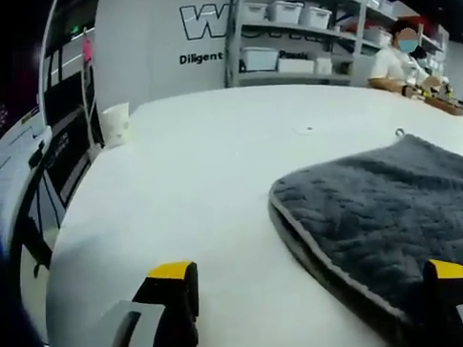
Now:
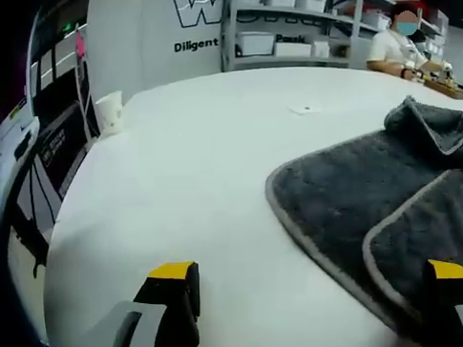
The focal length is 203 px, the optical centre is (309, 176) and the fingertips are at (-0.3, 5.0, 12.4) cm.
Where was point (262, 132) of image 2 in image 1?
[265, 149]
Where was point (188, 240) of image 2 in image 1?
[190, 249]
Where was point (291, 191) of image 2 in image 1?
[293, 200]
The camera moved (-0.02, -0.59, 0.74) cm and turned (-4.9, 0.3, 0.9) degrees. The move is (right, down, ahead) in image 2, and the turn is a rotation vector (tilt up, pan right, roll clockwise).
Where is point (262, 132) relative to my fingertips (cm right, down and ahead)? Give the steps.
In image 1: (265, 149)
Lens distortion: small
Without the rotation = (265, 149) rotated by (4.9, -0.3, -0.9) degrees = (263, 132)
Disparity in x = 263 − 262 = 1 px, too small to triangulate
Depth by eye ≈ 29.1 cm
Right of the camera ≈ -7.0 cm
Down from the camera ≈ -6.5 cm
From the fingertips = (right, down, depth) − fingertips = (-7.0, -6.5, 29.1) − (-0.3, 5.0, 12.4) = (-6.7, -11.5, 16.7) cm
Is that point where the fingertips would close? no
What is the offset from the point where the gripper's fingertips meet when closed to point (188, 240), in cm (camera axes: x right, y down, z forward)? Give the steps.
In image 1: (190, 249)
Lens distortion: too large to triangulate
Depth by eye ≈ 13.8 cm
Right of the camera ≈ -9.8 cm
Down from the camera ≈ 5.2 cm
From the fingertips = (right, down, depth) − fingertips = (-9.8, 5.2, 13.8) − (-0.3, 5.0, 12.4) = (-9.5, 0.2, 1.4) cm
Is that point where the fingertips would close? no
